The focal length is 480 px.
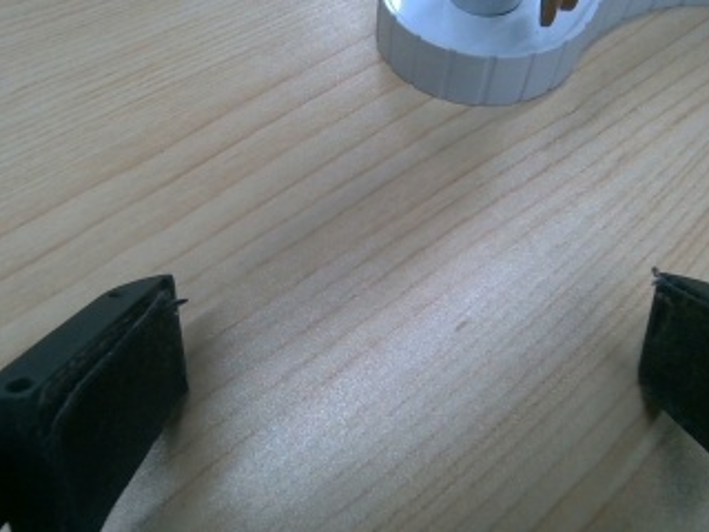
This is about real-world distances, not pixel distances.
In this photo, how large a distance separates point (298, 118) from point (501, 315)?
0.072 m

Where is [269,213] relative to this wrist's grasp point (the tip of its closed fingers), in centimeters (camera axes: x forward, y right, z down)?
(0.1, -3.1, -1.9)

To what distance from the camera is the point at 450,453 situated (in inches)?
3.48

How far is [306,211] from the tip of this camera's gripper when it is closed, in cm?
3.0

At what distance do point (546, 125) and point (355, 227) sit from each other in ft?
0.192

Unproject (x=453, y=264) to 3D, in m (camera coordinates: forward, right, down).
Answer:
(0.106, 0.022, 0.000)

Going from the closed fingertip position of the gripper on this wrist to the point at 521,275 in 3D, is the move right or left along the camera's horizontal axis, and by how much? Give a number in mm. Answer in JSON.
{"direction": "right", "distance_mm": 25}

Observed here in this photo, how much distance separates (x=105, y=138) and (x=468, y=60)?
9.5cm

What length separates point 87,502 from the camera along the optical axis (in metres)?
0.061

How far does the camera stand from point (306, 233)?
0.111 metres

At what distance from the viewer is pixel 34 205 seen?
0.378 ft

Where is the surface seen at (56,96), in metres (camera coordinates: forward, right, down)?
(0.132, -0.082, -0.047)

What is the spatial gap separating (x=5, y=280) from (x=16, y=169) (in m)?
0.032

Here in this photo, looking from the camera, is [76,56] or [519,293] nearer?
[519,293]

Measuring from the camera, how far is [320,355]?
0.097 meters

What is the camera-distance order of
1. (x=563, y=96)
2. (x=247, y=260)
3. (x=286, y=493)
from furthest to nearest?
(x=563, y=96) > (x=247, y=260) > (x=286, y=493)

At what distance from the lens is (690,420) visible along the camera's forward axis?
0.076m

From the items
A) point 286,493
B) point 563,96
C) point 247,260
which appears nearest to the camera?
point 286,493

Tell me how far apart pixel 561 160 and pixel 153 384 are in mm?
104

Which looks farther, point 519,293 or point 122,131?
point 122,131

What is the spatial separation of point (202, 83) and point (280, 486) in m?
0.106

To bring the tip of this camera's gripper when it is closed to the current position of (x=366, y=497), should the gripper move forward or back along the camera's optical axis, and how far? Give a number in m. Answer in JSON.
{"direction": "back", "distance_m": 0.027}

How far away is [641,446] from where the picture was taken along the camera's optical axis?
88mm

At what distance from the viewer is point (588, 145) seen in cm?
12.1

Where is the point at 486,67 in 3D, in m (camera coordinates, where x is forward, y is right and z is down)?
(0.118, 0.033, -0.049)

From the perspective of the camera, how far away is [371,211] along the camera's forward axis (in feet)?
0.371
